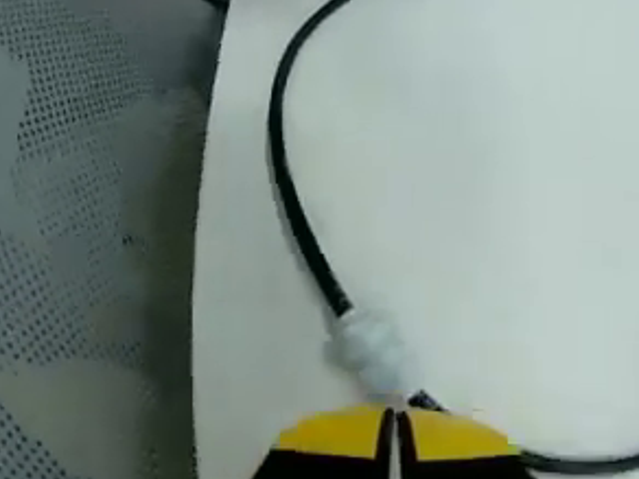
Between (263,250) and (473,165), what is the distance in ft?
0.30

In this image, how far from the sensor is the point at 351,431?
3.88 inches

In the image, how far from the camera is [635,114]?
0.567 ft

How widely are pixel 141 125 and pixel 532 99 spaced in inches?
7.63

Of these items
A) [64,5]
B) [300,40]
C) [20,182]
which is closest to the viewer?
[20,182]

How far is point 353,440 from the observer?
0.10 m

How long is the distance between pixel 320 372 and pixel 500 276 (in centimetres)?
7.1

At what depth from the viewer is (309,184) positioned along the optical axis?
0.621 ft

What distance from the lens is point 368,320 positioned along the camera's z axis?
15.1cm

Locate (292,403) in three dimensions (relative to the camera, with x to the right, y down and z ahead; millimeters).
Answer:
(-11, 55, 150)

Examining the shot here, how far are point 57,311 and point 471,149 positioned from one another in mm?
182

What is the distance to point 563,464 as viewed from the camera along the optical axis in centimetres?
11.8

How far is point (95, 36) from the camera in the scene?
0.20 metres

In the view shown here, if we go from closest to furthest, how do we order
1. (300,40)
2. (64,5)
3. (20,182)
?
(20,182) < (64,5) < (300,40)

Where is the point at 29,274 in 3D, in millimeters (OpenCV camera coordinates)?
(-115, 16, 155)

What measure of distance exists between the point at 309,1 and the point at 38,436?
26.6 cm

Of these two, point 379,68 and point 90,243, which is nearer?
point 90,243

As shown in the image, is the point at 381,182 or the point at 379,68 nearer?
the point at 381,182

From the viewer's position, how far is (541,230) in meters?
0.16

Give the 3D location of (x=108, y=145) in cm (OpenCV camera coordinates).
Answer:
(-10.3, -4.2, 20.3)

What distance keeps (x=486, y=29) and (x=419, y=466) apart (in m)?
0.22

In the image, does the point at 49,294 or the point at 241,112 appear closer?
the point at 49,294

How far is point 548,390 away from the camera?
13.2cm
